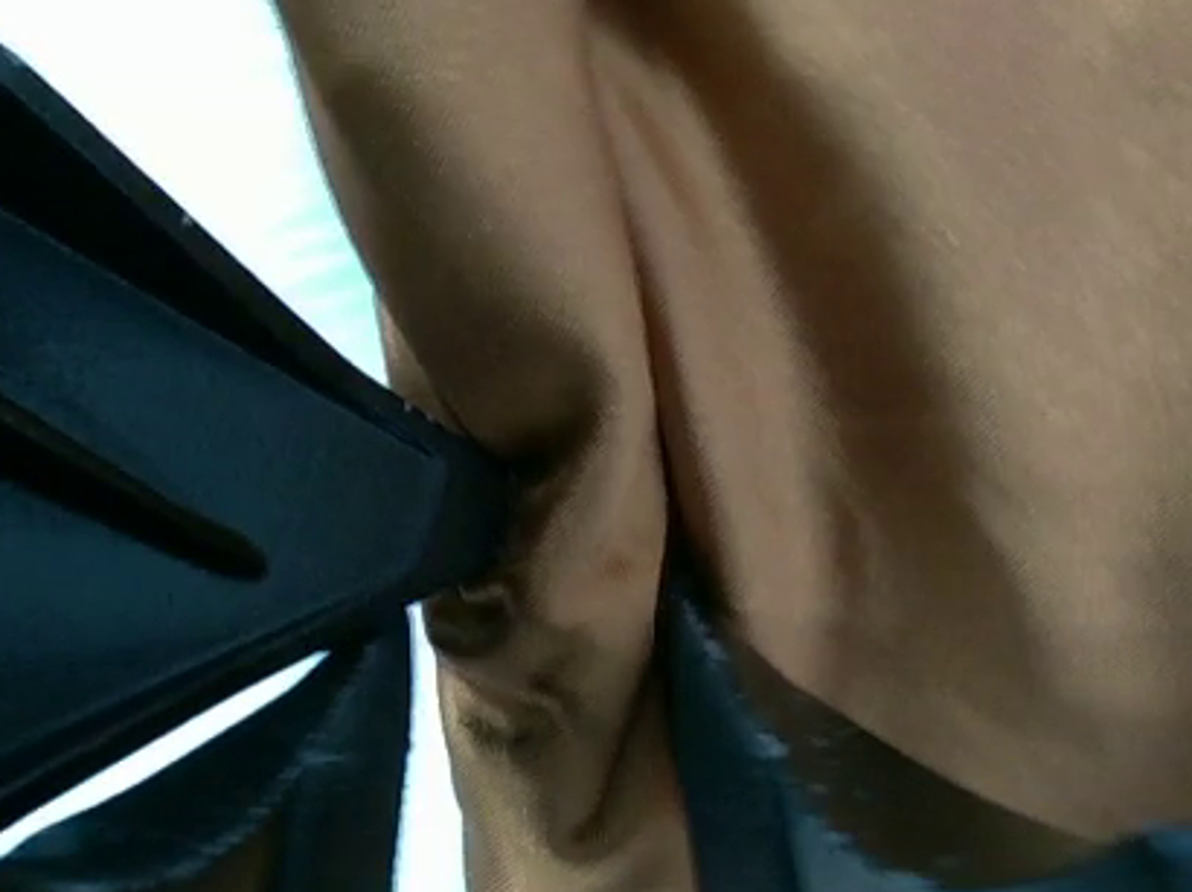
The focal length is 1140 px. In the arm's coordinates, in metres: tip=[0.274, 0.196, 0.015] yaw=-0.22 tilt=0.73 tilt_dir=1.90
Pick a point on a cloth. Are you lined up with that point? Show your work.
Cloth: pixel (925, 184)
Spot straight below the gripper: (541, 620)
Gap right in the image ~ 0.043 m
Gap up in the image ~ 0.056 m
Image right, in the arm's axes = (cos(yaw), sin(yaw)) = (cos(-0.22), sin(-0.22)) = (0.976, -0.218)
Image up, in the arm's axes = (-sin(yaw), cos(yaw)) = (0.218, 0.976)
Move = gap right * image right + gap up * image up = 0.043 * (0.976, -0.218) + 0.056 * (0.218, 0.976) = (0.054, 0.045) m
Target = tip + move = (0.274, 0.196) + (0.054, 0.045) = (0.328, 0.241) m
Length of the move = sqrt(0.054**2 + 0.045**2) = 0.070 m
Lined up (within 0.02 m)? 0.070 >= 0.02, so no
